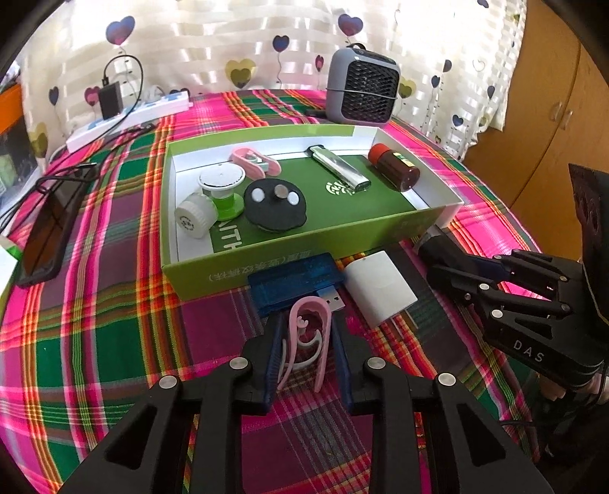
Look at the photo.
Along the camera's viewing axis, point (313, 249) is 134 mm out.
The distance from the camera to point (336, 361) is 87 mm.
Measured from the camera, point (330, 184) is 209 mm away.
From the lens, point (271, 344) is about 87 mm away.
In the real scene, point (271, 344) and point (330, 184) are separated by 163 mm, point to point.
Along the camera's viewing axis, point (465, 207) is 238 mm out.
